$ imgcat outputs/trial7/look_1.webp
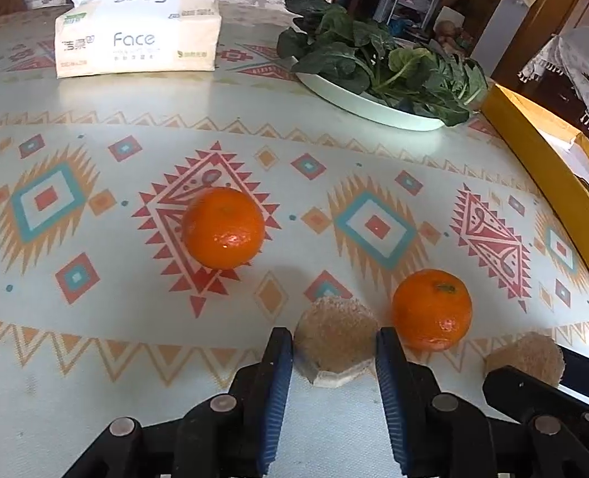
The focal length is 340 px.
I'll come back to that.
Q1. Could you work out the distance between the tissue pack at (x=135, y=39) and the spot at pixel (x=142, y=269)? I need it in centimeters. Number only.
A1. 19.0

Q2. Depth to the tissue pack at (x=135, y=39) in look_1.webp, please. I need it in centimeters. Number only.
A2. 21.0

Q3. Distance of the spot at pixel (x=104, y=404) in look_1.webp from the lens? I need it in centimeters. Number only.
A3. 9.9

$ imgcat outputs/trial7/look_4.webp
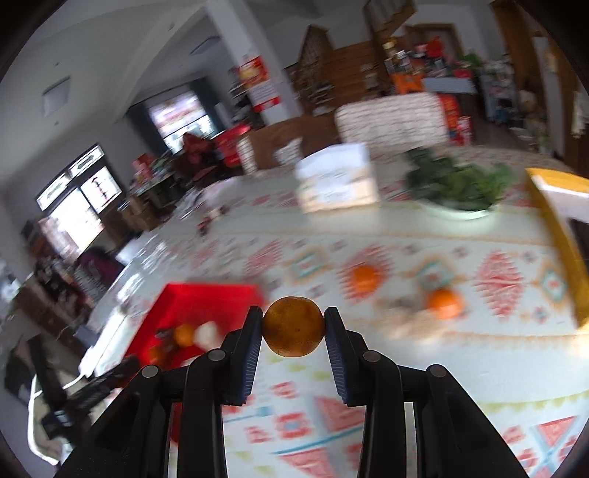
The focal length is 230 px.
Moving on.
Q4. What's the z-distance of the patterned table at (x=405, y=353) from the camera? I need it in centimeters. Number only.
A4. 18.7

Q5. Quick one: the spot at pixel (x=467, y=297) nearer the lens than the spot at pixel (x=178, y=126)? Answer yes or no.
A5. yes

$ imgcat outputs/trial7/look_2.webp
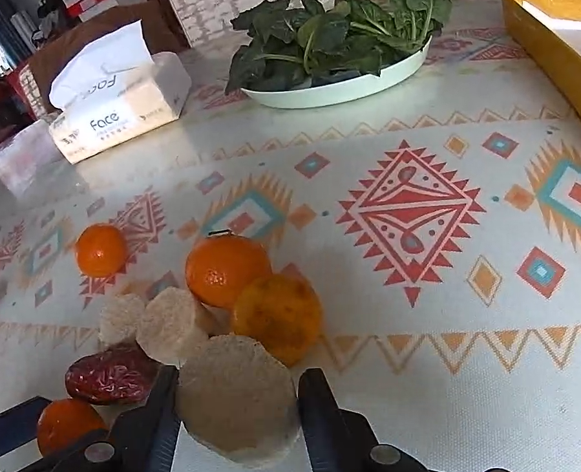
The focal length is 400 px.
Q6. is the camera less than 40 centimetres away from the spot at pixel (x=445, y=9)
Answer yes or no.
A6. yes

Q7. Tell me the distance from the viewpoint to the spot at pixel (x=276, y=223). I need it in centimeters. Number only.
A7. 21.0

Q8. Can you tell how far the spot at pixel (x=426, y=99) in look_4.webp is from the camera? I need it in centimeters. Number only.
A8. 55.6

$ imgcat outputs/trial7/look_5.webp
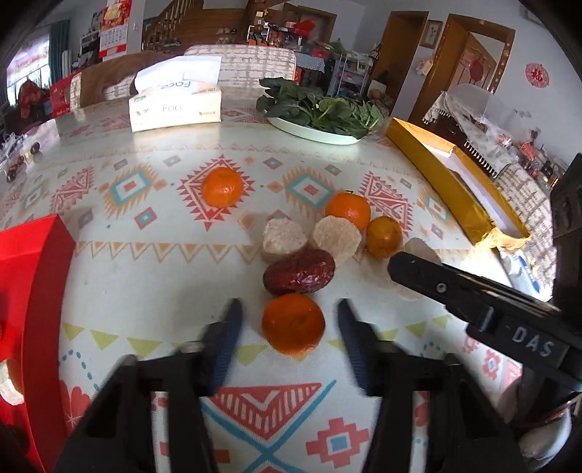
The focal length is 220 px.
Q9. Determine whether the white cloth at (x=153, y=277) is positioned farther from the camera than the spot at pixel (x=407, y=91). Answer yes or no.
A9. no

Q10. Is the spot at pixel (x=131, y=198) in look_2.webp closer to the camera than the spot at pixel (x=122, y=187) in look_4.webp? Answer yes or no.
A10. yes

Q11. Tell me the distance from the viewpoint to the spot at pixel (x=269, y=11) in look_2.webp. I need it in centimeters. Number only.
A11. 32.0

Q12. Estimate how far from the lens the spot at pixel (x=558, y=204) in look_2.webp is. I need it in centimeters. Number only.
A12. 15.9

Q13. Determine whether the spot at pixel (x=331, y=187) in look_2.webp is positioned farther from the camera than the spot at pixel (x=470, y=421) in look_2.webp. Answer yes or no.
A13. yes

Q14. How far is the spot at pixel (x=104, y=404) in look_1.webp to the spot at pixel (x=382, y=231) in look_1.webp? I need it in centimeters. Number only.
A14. 15.9

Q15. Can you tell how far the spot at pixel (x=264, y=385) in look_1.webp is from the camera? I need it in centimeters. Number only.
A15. 8.7

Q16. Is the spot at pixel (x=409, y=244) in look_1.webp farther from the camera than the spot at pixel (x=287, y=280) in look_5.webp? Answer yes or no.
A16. yes

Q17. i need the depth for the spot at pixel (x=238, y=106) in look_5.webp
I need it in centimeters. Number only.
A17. 34.5

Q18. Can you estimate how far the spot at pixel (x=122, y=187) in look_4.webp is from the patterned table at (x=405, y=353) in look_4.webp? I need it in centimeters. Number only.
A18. 594.7

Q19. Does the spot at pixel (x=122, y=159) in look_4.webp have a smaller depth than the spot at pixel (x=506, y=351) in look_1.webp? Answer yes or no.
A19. no

